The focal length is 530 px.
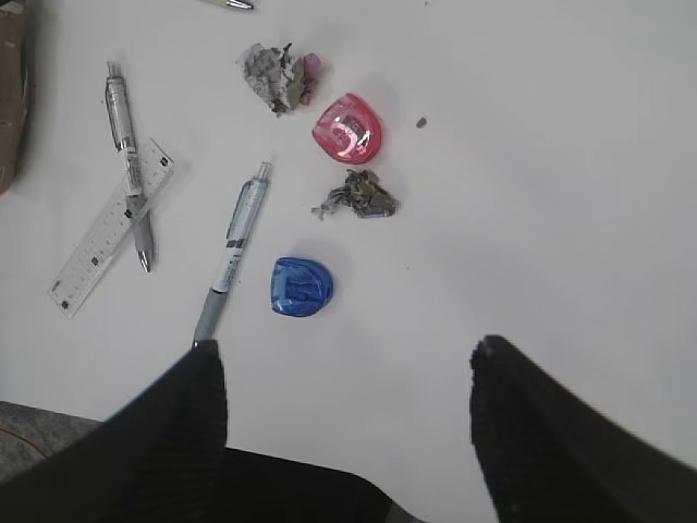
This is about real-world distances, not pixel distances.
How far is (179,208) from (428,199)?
178 millimetres

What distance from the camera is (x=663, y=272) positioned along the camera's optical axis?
0.305m

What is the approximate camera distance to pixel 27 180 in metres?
0.415

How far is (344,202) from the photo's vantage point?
1.095 feet

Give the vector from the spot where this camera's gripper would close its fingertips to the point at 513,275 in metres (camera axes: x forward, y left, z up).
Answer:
(0.205, -0.101, 0.004)

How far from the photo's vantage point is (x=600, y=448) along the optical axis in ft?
0.245

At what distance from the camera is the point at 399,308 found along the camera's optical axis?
0.348 metres

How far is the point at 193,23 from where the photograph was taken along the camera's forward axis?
36.4cm

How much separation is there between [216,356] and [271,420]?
29.4cm

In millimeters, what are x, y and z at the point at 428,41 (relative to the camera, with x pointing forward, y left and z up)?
(325, -47, 120)

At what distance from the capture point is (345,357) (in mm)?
361

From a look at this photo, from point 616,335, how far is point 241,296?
24.2cm

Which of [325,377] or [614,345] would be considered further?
[325,377]

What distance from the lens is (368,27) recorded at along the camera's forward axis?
0.334 meters

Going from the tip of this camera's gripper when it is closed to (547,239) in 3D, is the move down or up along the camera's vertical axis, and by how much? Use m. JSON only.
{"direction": "up", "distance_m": 0.026}

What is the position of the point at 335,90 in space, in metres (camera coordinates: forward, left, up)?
(0.343, 0.009, 0.096)

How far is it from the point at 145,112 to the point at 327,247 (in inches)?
6.42

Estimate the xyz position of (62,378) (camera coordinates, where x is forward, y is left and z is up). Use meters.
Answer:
(0.427, 0.228, -0.110)

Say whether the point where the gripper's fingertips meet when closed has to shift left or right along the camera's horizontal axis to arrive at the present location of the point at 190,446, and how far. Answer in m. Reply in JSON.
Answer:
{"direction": "left", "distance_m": 0.027}

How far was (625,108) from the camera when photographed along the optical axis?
0.987 ft

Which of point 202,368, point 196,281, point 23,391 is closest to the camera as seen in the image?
point 202,368

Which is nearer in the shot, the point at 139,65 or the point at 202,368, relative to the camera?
the point at 202,368

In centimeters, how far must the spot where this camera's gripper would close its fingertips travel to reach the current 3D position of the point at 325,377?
25.6

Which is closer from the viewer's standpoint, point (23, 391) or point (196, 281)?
point (196, 281)

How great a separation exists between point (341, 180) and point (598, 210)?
0.155m

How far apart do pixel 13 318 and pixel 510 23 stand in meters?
0.428

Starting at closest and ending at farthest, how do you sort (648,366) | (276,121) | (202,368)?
(202,368)
(648,366)
(276,121)
